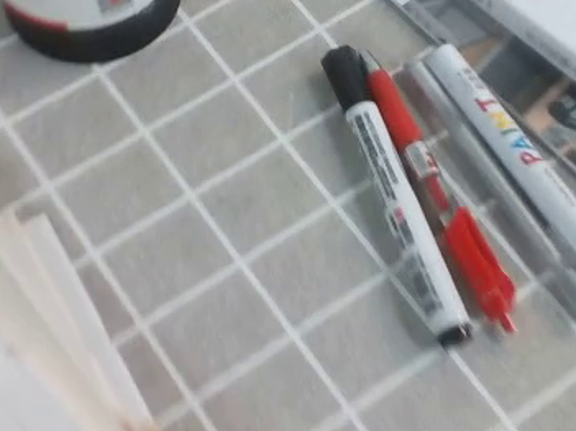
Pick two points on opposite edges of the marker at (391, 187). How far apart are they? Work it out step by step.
Actual span ~ 14.1 cm
Edges: (335, 50), (456, 344)
Span in pixels = sqrt((456 - 335)**2 + (344 - 50)**2) = 318 px
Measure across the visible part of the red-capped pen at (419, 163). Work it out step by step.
Actual span ~ 12.4 cm
Edges: (368, 75), (511, 319)
Span in pixels = sqrt((511 - 368)**2 + (319 - 75)**2) = 283 px
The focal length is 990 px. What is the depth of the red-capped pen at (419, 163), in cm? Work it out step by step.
Distance from the camera = focal length * actual span / span in pixels = 990 * 12.4 / 283 = 43.4 cm
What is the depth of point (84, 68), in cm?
45.6
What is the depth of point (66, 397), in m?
0.357
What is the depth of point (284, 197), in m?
0.429
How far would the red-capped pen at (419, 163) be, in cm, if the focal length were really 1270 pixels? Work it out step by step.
Distance from the camera = focal length * actual span / span in pixels = 1270 * 12.4 / 283 = 55.6 cm
